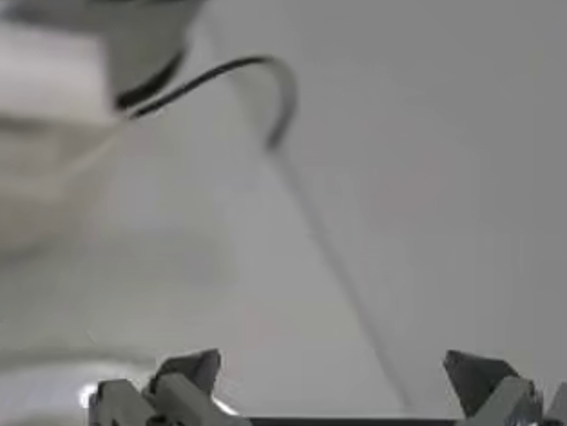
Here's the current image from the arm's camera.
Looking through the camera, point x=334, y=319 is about 18 in away.
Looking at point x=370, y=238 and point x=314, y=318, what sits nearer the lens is point x=314, y=318.
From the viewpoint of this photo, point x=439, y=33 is 20 in away.
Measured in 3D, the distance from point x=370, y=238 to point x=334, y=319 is 4 in.
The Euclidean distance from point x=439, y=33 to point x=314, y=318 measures 10 in.
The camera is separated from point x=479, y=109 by 19 in.
